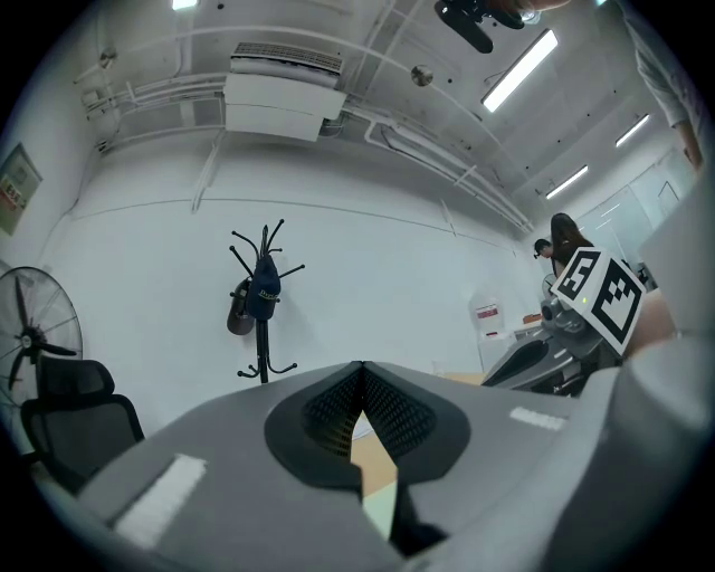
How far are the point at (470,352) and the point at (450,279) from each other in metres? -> 0.71 m
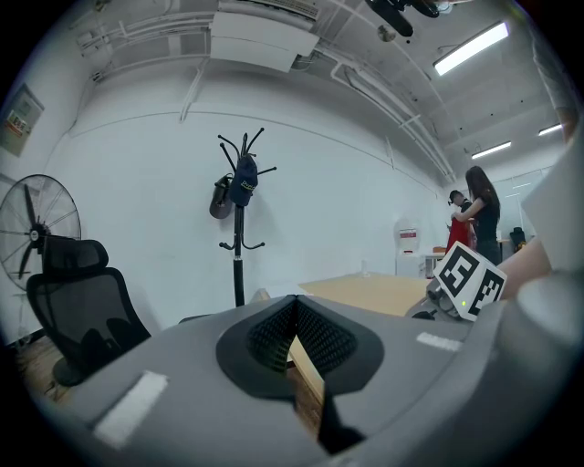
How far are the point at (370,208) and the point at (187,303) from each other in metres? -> 1.77 m
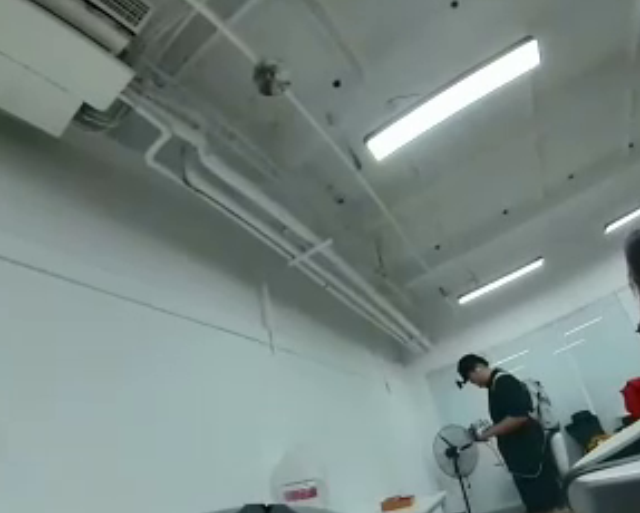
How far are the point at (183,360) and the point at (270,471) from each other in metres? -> 0.82 m
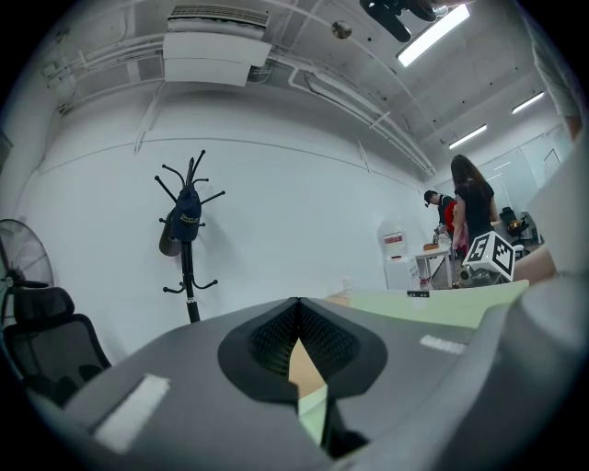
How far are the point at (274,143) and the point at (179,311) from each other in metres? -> 1.48 m
